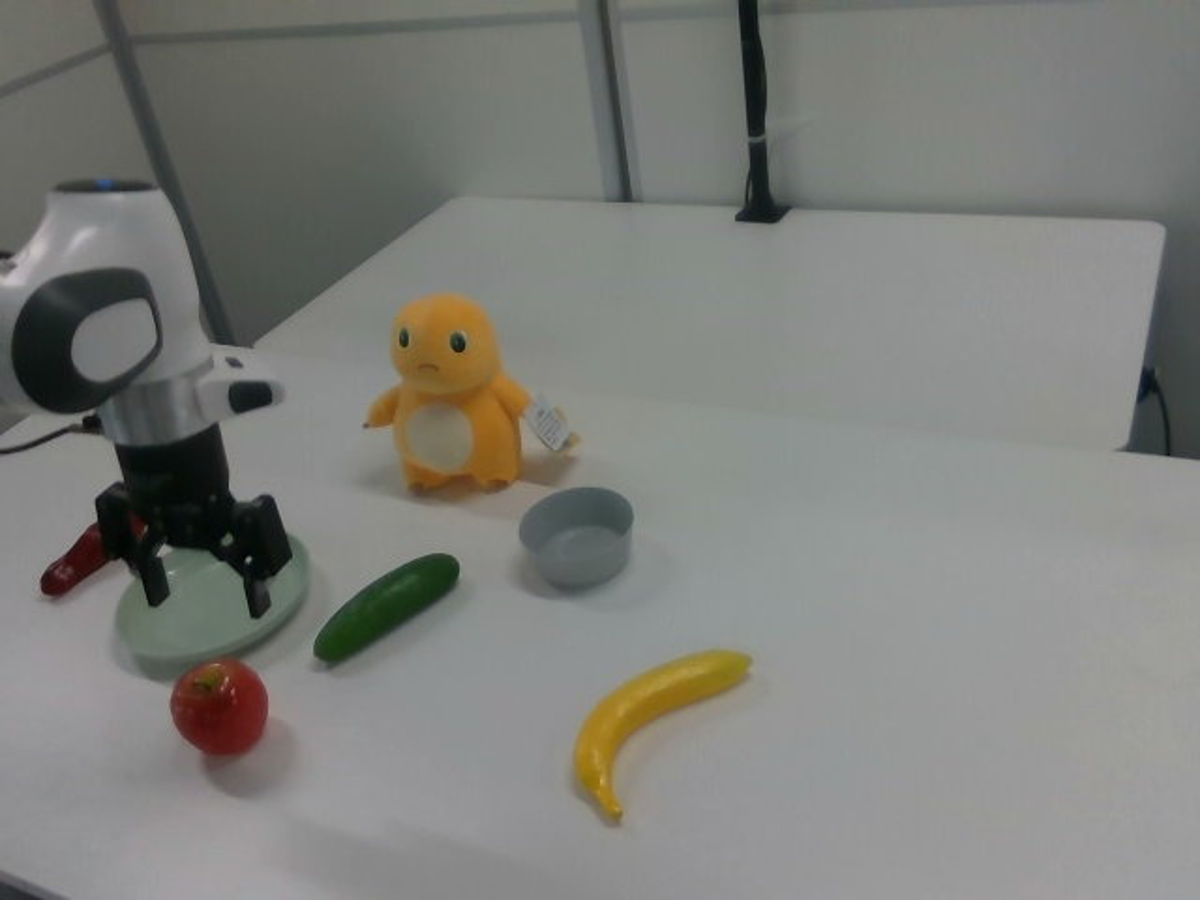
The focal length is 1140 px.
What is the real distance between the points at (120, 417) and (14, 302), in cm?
13.7
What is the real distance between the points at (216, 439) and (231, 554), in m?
0.091
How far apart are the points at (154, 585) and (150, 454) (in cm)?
15.3
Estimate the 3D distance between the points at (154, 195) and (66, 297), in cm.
10.9
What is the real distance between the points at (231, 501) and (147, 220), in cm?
22.9
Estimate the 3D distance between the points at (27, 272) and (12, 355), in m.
0.055
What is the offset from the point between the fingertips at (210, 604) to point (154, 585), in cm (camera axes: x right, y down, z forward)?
-4.5, -1.6, -0.3
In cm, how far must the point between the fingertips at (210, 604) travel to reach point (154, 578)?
5.0
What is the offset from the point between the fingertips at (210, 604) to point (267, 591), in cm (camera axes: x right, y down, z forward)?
5.3, -1.4, -2.3
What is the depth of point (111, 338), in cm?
72.1
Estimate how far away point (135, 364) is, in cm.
74.2
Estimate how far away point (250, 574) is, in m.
0.888
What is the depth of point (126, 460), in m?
0.834
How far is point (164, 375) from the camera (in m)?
0.803
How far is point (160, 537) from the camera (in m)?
0.885
